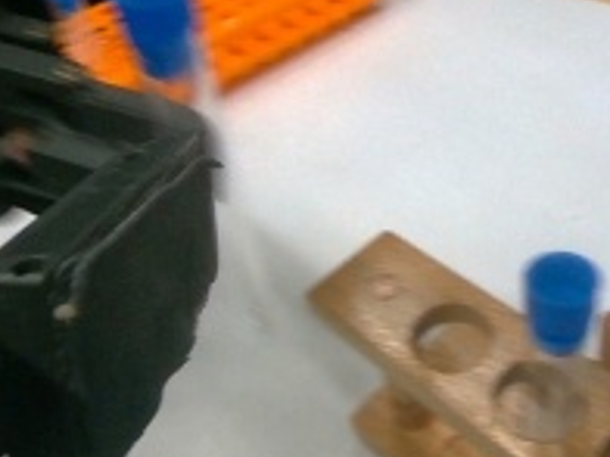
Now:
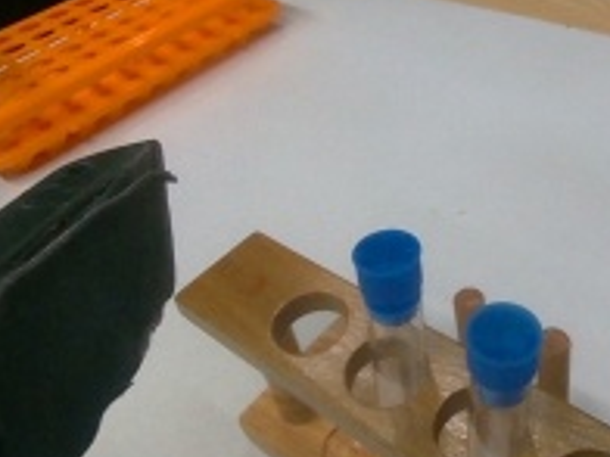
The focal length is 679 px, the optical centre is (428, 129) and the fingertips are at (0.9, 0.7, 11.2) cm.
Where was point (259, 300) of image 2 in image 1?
[393, 304]
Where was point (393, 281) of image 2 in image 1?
[568, 311]
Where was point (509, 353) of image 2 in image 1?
out of view
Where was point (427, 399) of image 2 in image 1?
[584, 435]
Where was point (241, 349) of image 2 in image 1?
[375, 356]
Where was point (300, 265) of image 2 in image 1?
[437, 272]
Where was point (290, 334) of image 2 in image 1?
[423, 343]
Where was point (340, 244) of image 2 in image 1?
[458, 246]
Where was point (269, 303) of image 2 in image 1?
[404, 309]
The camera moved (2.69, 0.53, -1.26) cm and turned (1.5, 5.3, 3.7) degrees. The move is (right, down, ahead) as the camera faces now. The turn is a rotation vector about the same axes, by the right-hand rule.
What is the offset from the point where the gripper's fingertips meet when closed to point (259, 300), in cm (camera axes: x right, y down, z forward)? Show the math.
In image 1: (393, 304)
Lens distortion: small
With the camera's turn undone = (393, 304) rotated by (-1.5, -5.3, -3.7) degrees = (341, 329)
Disparity in x = 341 - 259 = 82 px
Pixels from centre = 341 - 428 = -87 px
Depth = (focal length × move right - pixels from centre × move ahead) / disparity = (679 × 2.69 - (-87) × (-1.26)) / 82 = (1826.51 - 109.62) / 82 = 1716.89 / 82 = 20.9 cm
Right of the camera = (x - centre x) × depth / focal length = (259 - 428) × 20.9 / 679 = -5.2 cm
Down from the camera = (y - centre y) × depth / focal length = (300 - 129) × 20.9 / 679 = 5.3 cm
Offset = (right, down, depth) - fingertips = (-5.2, 5.3, 20.9) - (0.9, 0.7, 11.2) = (-6.1, 4.6, 9.7) cm
Between the fingers? no
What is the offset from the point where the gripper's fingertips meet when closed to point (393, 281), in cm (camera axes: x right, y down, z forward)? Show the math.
In image 1: (568, 311)
Lens distortion: small
With the camera's turn undone = (568, 311) rotated by (-1.5, -5.3, -3.7) degrees = (516, 320)
Disparity in x = 516 - 393 = 123 px
Pixels from centre = 516 - 428 = 88 px
Depth = (focal length × move right - pixels from centre × move ahead) / disparity = (679 × 2.69 - 88 × (-1.26)) / 123 = (1826.51 - (-110.88)) / 123 = 1937.39 / 123 = 15.8 cm
Right of the camera = (x - centre x) × depth / focal length = (393 - 428) × 15.8 / 679 = -0.8 cm
Down from the camera = (y - centre y) × depth / focal length = (281 - 129) × 15.8 / 679 = 3.5 cm
Offset = (right, down, depth) - fingertips = (-0.8, 3.5, 15.8) - (0.9, 0.7, 11.2) = (-1.7, 2.8, 4.6) cm
Between the fingers? no
